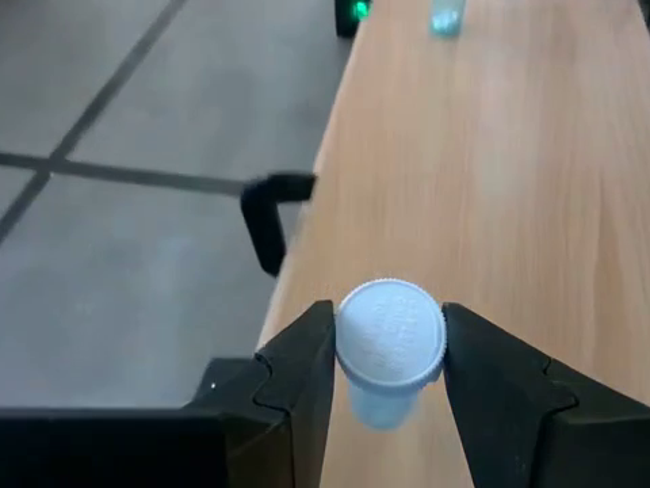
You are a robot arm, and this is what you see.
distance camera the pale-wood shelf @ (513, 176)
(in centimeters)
Approximately 21.5 cm.
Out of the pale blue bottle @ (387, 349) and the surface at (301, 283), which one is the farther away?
The surface at (301, 283).
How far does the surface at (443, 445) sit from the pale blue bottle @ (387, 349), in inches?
Approximately 3.3 in.
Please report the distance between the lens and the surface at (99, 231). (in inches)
Approximately 58.5 in.
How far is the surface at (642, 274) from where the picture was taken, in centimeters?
Approximately 18.0 cm.
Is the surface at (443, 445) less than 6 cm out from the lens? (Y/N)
N.
